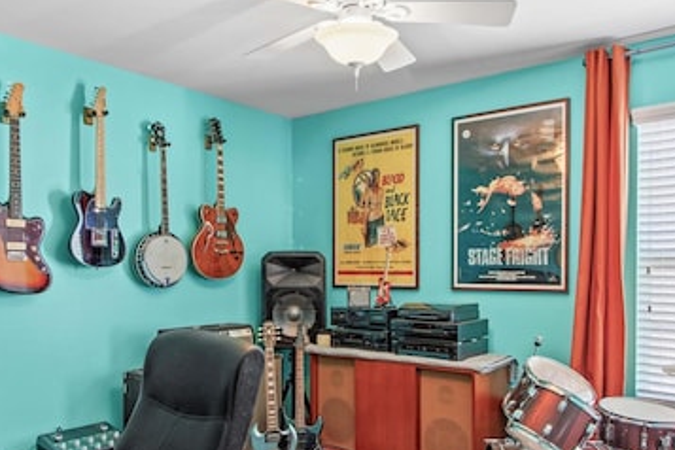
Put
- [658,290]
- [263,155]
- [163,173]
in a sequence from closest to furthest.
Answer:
[658,290]
[163,173]
[263,155]

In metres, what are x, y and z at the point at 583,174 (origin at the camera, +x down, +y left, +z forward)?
(-0.25, -1.29, 2.88)

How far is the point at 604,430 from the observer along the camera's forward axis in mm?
2200

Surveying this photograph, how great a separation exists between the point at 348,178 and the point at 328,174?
205 millimetres

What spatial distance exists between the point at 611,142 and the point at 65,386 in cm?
311

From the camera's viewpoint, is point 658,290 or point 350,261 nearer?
point 658,290

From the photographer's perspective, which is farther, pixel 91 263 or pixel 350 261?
pixel 350 261

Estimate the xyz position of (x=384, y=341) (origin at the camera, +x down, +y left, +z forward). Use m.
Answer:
(0.71, -0.29, 3.29)

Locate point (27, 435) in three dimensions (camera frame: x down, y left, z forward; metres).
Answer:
(1.07, 1.56, 2.75)

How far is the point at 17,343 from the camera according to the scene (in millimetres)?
2775

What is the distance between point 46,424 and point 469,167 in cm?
275

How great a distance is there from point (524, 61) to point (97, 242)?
256 cm

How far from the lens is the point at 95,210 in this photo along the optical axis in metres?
3.08

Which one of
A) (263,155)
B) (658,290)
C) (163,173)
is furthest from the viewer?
(263,155)

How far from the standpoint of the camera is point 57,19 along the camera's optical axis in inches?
106

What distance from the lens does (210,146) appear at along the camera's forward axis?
147 inches

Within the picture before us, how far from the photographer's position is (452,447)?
2880 millimetres

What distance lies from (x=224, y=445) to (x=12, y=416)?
1.84 meters

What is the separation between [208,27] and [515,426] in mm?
2273

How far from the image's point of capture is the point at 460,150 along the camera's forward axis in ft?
11.3

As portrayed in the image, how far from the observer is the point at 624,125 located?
109 inches

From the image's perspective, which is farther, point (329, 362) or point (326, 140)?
point (326, 140)

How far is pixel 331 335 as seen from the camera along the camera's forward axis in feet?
11.7
